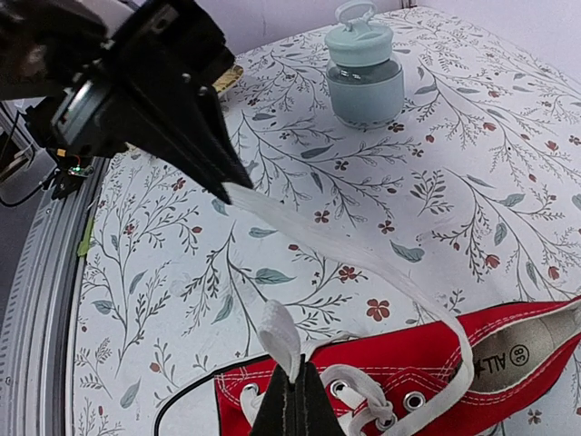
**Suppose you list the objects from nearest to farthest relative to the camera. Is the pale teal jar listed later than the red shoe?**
Yes

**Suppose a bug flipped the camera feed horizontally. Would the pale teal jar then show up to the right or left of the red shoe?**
Right

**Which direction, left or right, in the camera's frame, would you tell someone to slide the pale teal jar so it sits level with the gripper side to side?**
Left

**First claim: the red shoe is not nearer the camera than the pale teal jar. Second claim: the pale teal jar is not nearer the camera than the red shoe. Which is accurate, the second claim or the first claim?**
The second claim

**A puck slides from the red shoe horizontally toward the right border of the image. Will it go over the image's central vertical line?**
No

